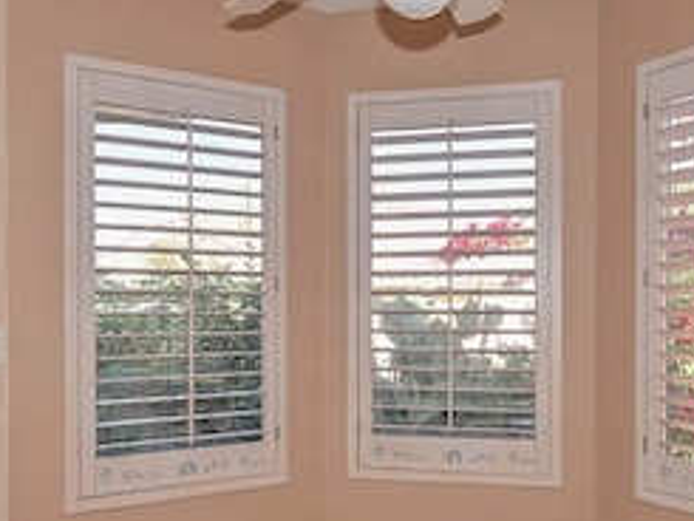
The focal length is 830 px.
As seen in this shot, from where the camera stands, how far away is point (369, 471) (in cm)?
355

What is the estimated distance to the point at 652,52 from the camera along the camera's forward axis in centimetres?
319

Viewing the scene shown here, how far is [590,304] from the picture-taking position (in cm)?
337

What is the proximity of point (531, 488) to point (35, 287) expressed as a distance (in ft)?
6.91

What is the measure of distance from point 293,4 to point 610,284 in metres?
1.73

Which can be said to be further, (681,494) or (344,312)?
(344,312)

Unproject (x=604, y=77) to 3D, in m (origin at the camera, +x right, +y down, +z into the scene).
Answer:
(1.04, -0.73, 3.38)

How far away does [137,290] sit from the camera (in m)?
3.16

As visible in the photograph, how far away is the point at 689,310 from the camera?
2978 millimetres

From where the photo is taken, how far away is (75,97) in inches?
121

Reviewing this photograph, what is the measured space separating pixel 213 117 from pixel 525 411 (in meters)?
1.74

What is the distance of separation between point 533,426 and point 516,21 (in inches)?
66.0

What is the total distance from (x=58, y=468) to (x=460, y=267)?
5.77 feet

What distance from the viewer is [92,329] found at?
3.07m

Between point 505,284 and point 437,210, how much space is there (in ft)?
1.37

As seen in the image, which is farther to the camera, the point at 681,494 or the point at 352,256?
the point at 352,256

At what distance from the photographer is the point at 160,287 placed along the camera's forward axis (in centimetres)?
320

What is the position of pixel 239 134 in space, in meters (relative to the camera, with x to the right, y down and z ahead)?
(-0.44, -0.51, 3.42)

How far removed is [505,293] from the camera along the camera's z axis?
135 inches

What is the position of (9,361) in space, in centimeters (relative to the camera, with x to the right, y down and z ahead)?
(-119, 36, 292)
